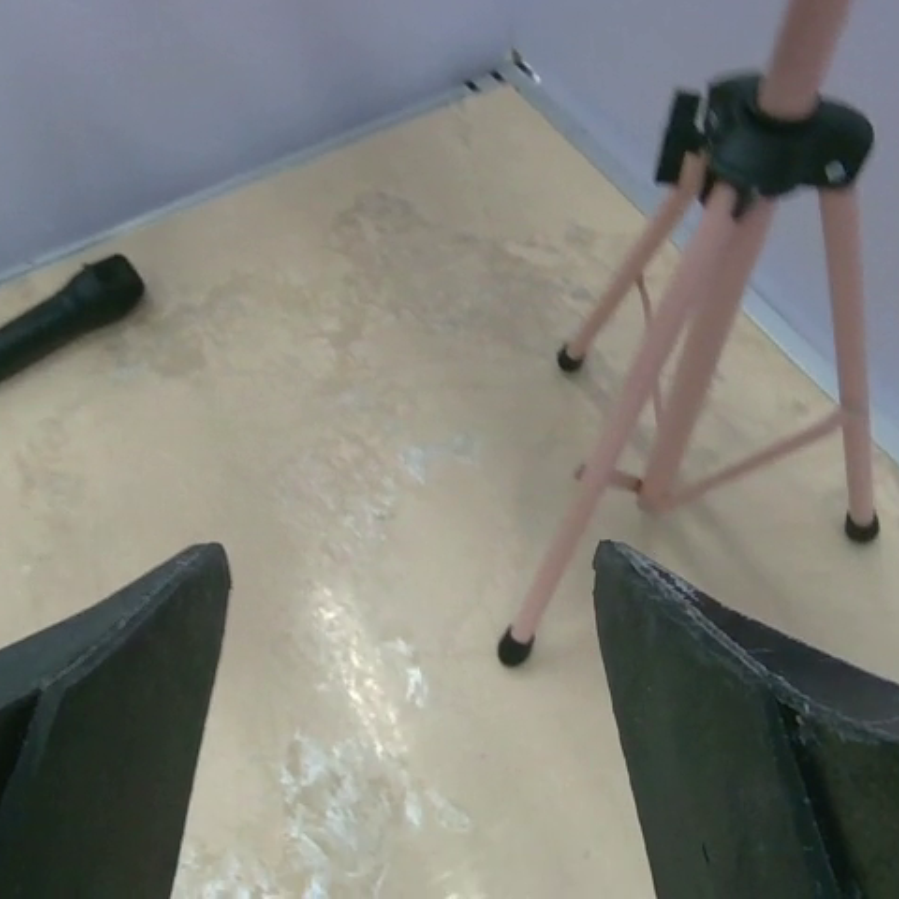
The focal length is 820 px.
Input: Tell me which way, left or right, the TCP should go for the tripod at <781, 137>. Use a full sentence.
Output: To bring the tool in line with the tripod at <781, 137>, nudge it right.
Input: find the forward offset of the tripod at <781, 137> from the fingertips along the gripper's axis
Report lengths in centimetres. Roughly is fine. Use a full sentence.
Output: In the gripper's forward direction, the gap from the tips to the tripod at <781, 137> measures 19 centimetres.
